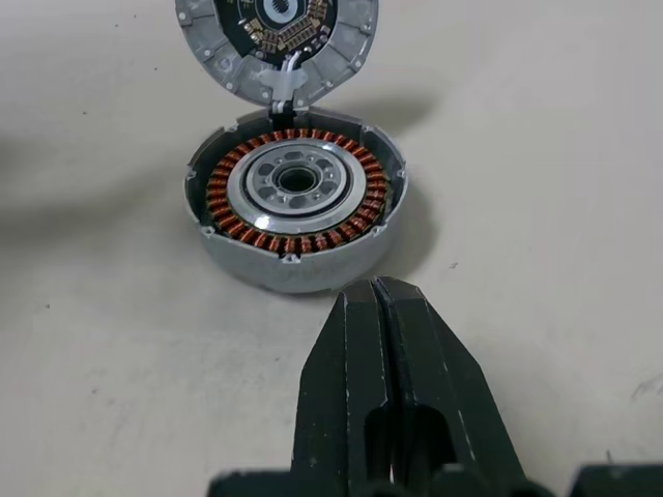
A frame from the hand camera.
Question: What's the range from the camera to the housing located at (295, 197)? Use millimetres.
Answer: 168mm

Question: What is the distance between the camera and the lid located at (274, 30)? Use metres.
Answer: 0.186m

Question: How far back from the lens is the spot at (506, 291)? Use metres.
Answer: 0.165m

